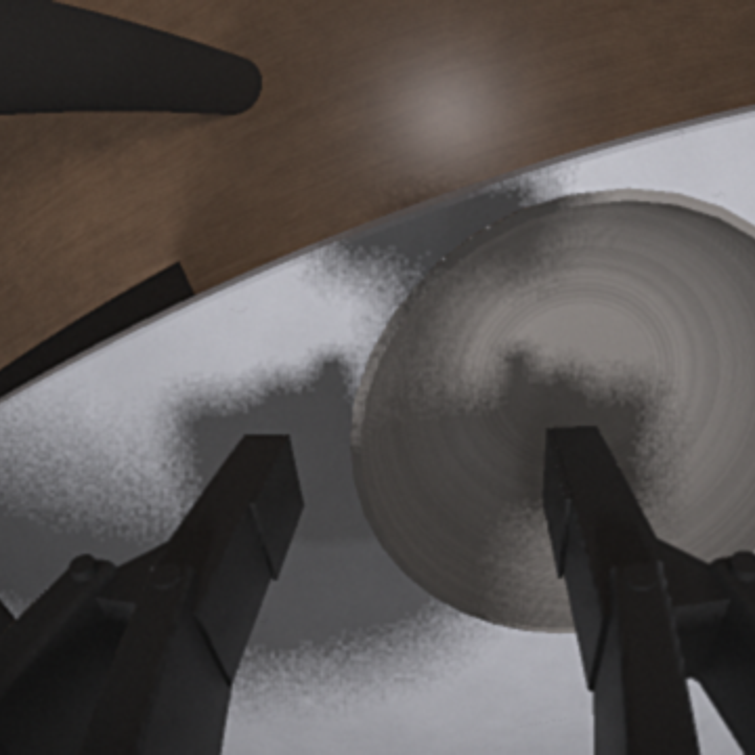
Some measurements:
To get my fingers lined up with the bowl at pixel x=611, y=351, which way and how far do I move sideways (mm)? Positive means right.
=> 66
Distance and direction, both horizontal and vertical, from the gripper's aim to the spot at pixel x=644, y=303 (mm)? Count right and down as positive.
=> 76, -6
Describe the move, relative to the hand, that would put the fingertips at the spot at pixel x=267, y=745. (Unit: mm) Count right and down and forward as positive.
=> -129, 318, 99
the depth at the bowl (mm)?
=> 206
